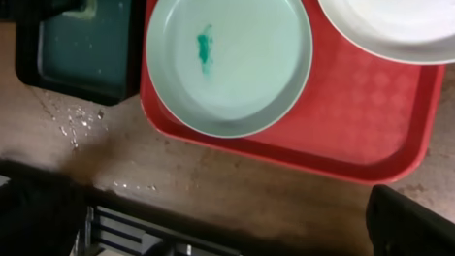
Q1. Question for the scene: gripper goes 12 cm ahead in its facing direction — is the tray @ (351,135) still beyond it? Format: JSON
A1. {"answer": true}

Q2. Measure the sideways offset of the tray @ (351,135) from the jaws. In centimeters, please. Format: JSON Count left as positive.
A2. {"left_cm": -12.6}

